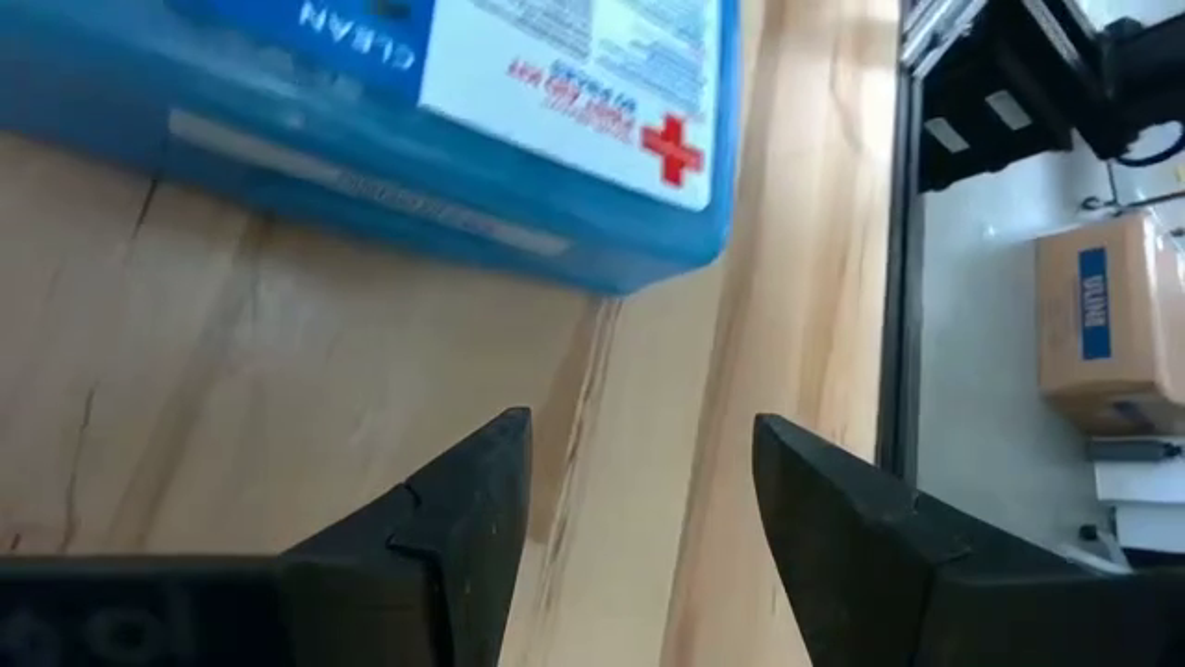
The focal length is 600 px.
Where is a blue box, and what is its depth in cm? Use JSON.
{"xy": [500, 132], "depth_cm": 11.3}
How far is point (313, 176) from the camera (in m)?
0.108
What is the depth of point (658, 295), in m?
0.186
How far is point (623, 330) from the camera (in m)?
0.176
